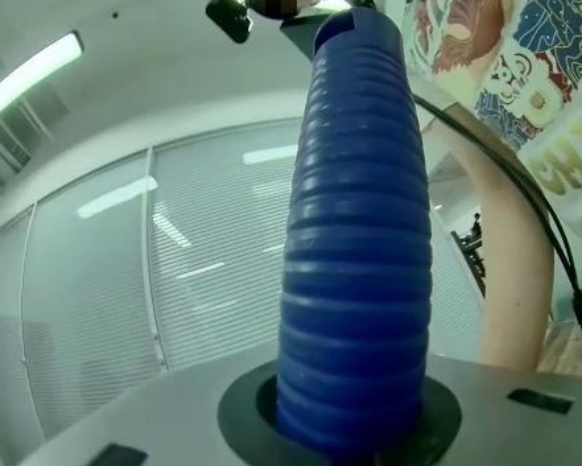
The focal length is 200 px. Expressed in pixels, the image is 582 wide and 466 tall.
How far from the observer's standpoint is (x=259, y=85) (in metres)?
1.668

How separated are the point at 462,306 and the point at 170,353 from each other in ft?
5.399

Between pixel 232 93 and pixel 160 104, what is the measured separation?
2.244 ft

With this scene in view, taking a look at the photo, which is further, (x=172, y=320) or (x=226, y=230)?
(x=226, y=230)

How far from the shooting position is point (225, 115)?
1.471 meters

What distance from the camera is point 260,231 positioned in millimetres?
1078

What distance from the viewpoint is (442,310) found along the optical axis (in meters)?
0.910

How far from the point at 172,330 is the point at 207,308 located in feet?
0.697

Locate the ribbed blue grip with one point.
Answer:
(353, 229)

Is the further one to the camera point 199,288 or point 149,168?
point 149,168

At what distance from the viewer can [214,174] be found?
1.226 m

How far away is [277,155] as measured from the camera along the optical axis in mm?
1309

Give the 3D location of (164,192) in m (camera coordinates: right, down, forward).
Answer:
(-0.798, -0.254, 1.170)

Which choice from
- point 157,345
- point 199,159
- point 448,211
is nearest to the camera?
point 157,345

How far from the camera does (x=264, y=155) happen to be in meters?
1.305

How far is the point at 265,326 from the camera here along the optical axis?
879 millimetres

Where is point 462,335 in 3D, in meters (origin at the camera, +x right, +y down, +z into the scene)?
(1.012, 0.635, 0.845)

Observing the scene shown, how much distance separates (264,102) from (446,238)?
1.804 metres
